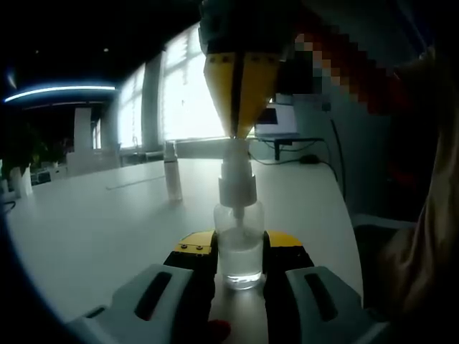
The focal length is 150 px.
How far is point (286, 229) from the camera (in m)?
0.171
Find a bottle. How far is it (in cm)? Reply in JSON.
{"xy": [238, 215], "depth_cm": 8.4}
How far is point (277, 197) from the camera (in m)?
0.285
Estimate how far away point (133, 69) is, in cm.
232.1
